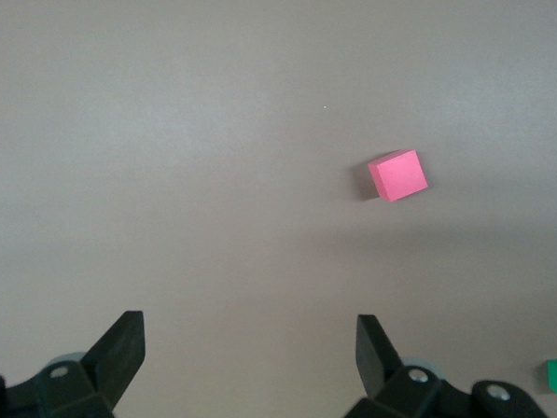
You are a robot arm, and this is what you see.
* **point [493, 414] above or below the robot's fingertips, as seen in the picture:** Below.
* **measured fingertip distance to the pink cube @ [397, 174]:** 42.4 centimeters.
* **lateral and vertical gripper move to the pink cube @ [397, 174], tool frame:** 19.2 centimeters right; 6.4 centimeters up.
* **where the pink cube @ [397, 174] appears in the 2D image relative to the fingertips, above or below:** Above.
